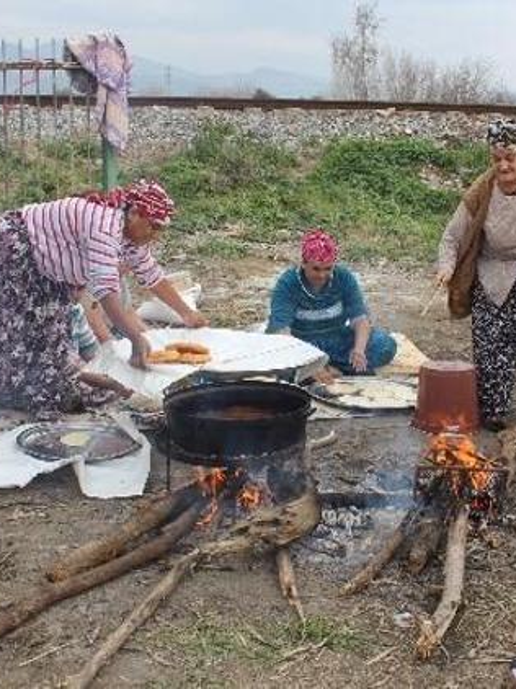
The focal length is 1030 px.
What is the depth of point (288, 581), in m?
4.039
